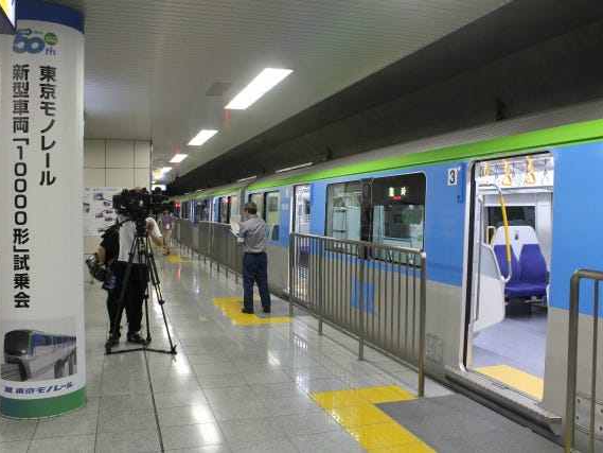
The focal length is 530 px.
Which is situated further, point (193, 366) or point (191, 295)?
point (191, 295)

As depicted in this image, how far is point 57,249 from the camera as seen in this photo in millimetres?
3763

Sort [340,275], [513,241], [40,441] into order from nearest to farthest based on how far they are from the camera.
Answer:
[40,441] → [340,275] → [513,241]

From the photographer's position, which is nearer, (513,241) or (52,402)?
(52,402)

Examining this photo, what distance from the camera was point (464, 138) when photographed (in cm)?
461

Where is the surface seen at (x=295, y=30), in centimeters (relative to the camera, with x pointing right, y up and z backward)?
(-5, 169, -456)

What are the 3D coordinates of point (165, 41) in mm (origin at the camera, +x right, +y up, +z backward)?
(-1229, 1673, -4836)

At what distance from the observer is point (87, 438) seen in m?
3.42

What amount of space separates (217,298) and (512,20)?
5.96m

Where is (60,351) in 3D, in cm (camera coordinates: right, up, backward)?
(-171, -89, -380)

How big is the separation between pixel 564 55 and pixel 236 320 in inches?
202

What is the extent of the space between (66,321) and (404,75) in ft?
19.3

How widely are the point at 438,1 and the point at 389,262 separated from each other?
2451mm

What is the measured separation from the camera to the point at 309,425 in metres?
3.66

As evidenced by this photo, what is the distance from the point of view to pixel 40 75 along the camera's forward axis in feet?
12.1

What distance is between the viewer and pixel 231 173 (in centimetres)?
2311

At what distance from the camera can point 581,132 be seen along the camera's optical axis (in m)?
3.40

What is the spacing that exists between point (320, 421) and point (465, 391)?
1390mm

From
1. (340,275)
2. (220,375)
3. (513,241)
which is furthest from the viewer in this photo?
(513,241)

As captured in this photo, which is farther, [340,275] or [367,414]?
[340,275]

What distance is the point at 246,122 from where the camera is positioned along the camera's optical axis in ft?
30.1

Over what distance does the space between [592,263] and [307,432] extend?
84.1 inches

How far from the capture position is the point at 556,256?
352 centimetres
